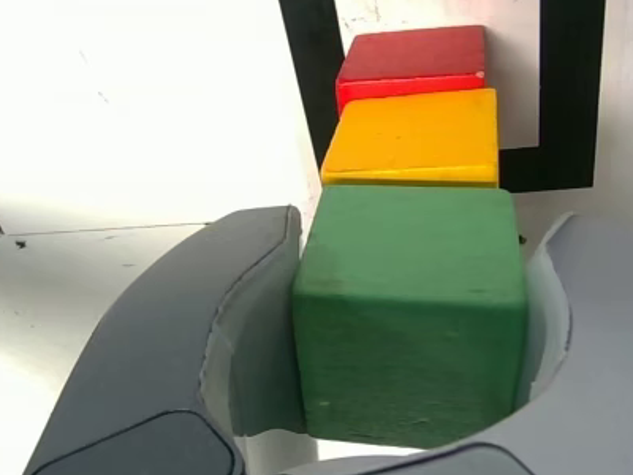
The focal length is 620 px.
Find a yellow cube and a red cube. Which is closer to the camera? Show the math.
Yellow cube: at (435, 138), depth ≈ 14.7 cm
Red cube: at (413, 62), depth ≈ 17.4 cm
Depths: 14.7 < 17.4
Closer: yellow cube
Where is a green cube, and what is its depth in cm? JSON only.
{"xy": [410, 304], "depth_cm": 10.2}
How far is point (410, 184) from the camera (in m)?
0.140
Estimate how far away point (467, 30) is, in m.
0.189
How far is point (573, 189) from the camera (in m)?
0.220
